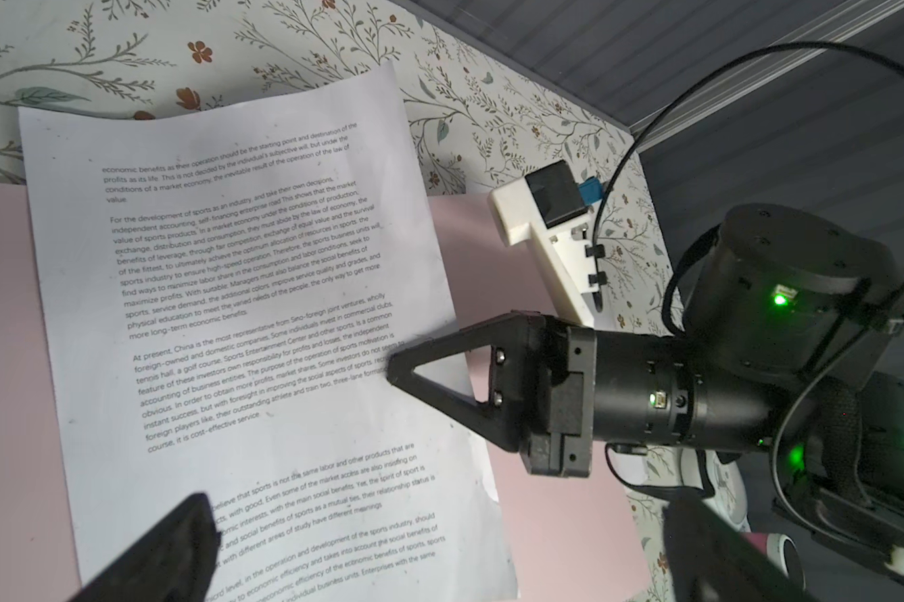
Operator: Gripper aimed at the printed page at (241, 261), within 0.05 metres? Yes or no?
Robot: no
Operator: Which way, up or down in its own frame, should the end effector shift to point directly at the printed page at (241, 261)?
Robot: Move the gripper down.
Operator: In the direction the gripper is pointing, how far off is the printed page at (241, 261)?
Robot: Close to 7.3 inches.
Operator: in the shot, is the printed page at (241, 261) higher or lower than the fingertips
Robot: In the shot, the printed page at (241, 261) appears higher than the fingertips.
